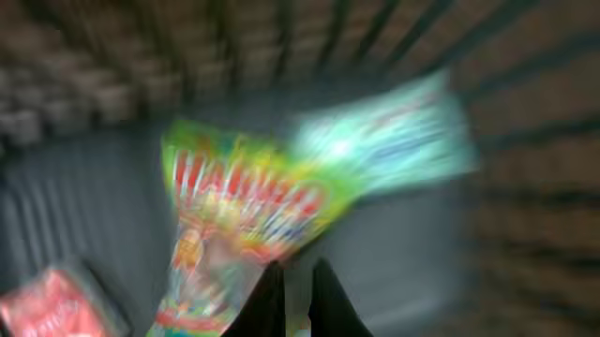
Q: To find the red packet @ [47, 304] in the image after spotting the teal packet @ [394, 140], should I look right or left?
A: left
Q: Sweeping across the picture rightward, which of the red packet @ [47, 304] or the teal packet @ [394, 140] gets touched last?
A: the teal packet
